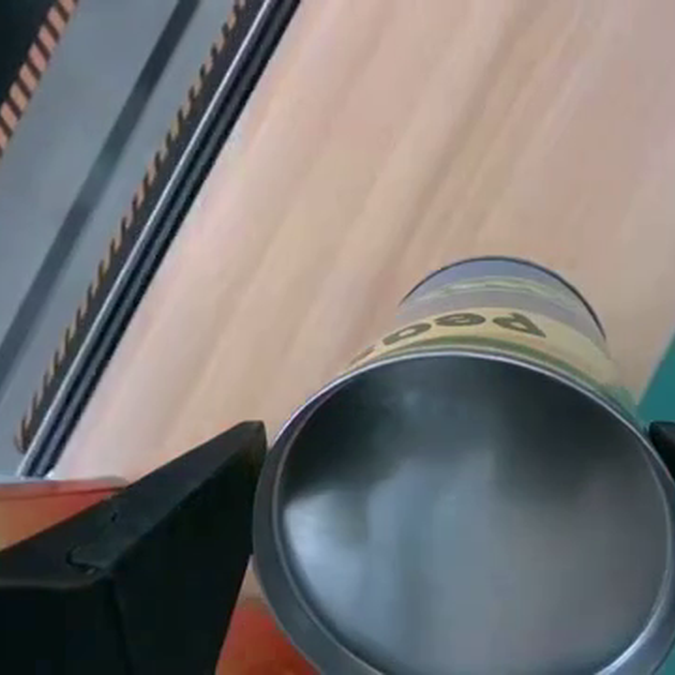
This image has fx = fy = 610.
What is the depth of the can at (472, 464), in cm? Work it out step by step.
Real size: about 6.1 cm
Edges: (265, 464), (660, 464)
Apparent size = 660 - 265 = 395 px
Depth = focal length * real size / apparent size = 610 * 6.1 / 395 = 9.4 cm
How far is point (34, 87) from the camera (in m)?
1.735
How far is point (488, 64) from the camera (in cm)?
22.7
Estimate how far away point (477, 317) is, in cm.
10.1
